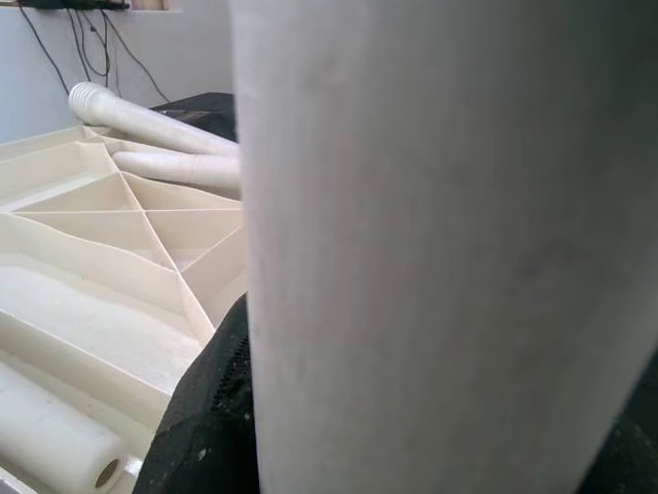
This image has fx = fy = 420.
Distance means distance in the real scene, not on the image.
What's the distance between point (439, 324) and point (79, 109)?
56.0 cm
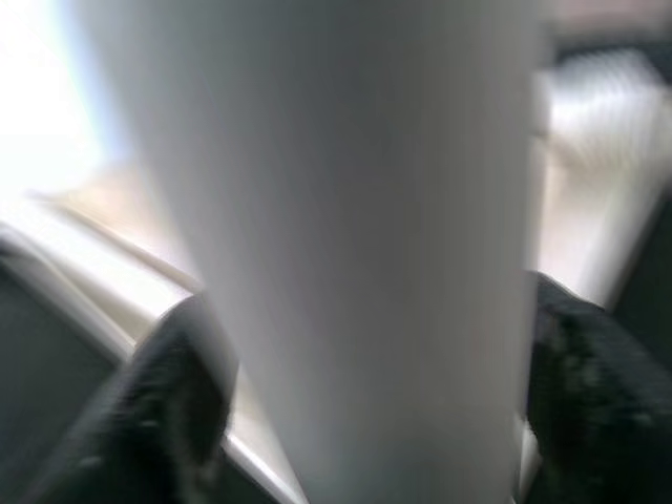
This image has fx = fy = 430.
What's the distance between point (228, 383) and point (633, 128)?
29.3 cm
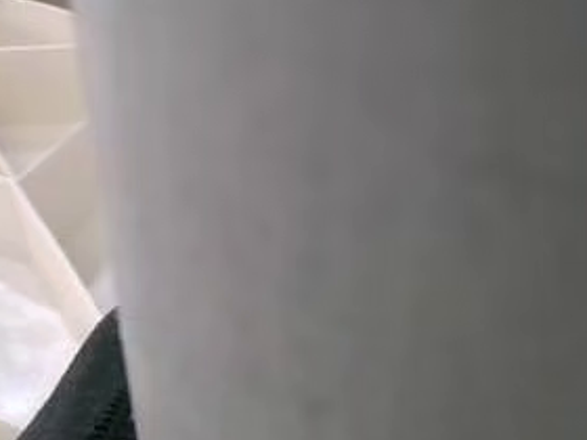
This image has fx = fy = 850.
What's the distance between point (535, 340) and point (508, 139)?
1.2 cm
